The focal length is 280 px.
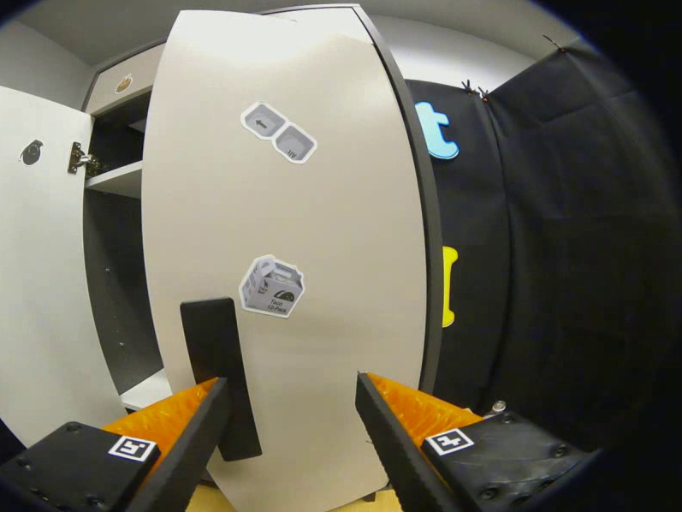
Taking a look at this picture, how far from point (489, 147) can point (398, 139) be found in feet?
3.305

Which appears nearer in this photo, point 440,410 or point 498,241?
point 440,410

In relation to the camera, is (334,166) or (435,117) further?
(435,117)

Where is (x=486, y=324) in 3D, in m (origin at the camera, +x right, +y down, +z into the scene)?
(0.610, 0.303, 0.985)

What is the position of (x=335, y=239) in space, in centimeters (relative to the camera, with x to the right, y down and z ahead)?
(-0.5, -1.7, 25.0)

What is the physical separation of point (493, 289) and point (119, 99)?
4.216 ft

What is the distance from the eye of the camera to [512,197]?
0.957 m

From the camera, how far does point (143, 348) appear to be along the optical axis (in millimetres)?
415

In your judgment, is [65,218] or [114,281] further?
[114,281]

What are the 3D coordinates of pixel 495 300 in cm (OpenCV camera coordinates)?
(64.5, 19.9, 98.6)

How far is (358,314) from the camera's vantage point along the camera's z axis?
0.839ft

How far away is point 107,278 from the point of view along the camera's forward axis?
34.4 centimetres

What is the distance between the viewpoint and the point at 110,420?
10.08 inches

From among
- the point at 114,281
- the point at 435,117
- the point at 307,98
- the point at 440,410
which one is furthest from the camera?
the point at 435,117

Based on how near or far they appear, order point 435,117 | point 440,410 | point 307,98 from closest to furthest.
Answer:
point 440,410 → point 307,98 → point 435,117

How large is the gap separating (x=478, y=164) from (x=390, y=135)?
921mm

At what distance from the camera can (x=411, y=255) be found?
10.54 inches

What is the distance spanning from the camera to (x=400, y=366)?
0.266 metres

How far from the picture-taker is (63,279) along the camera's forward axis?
0.784ft

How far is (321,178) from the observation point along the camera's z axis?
246 millimetres

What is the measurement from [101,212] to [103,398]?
0.373 meters

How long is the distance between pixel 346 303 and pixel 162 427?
19.7cm

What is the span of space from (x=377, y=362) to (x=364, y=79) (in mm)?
353
